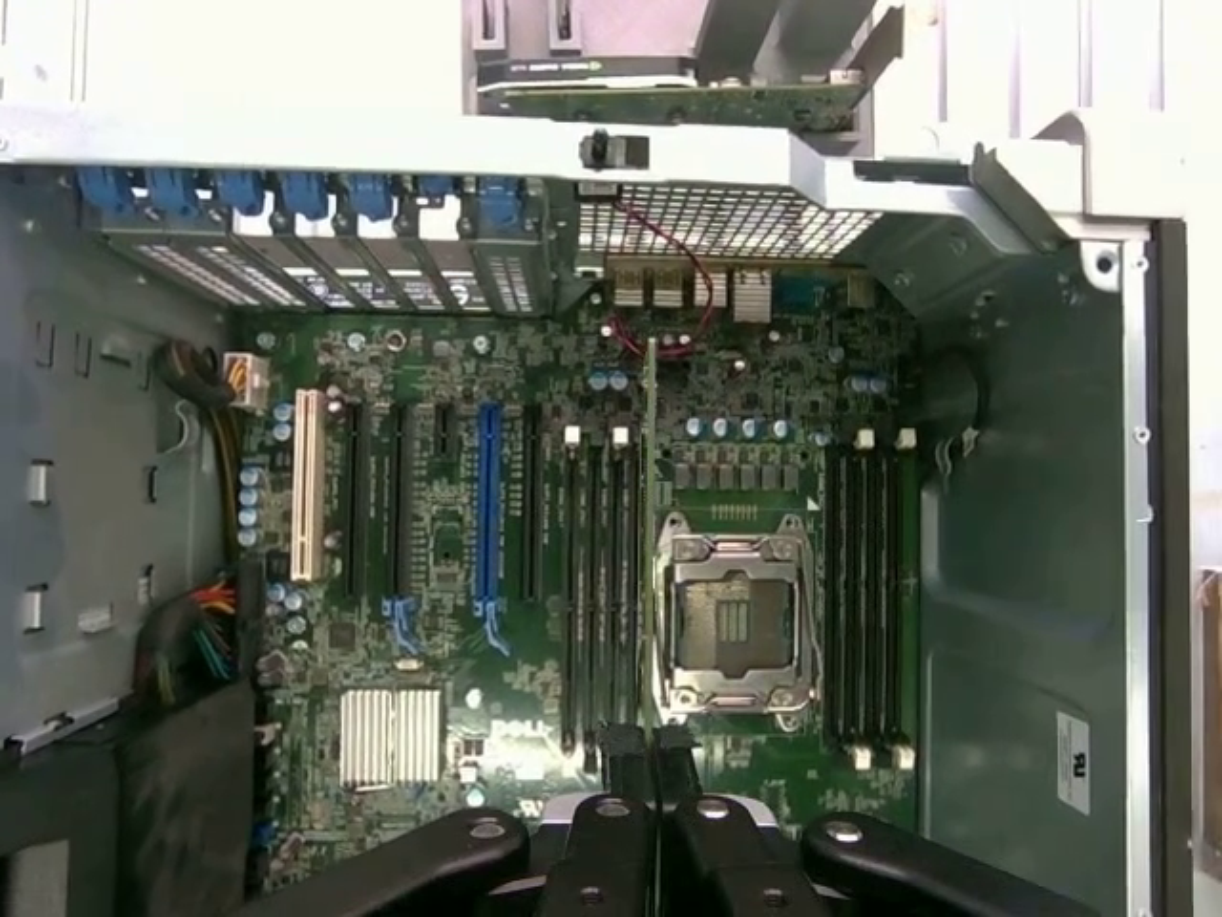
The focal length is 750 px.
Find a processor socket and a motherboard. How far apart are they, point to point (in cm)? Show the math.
Processor socket: pixel (736, 597), depth ≈ 35.5 cm
Motherboard: pixel (537, 530), depth ≈ 35.0 cm
Gap across the image ≈ 9.8 cm
Depth gap = 35.5 − 35.0 = 0.5 cm
Straight-line distance = √(gap across the image² + depth gap²) = √(9.8² + 0.5²) = 9.8 cm
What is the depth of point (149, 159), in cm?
20.3
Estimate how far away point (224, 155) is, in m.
0.204
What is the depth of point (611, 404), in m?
0.358
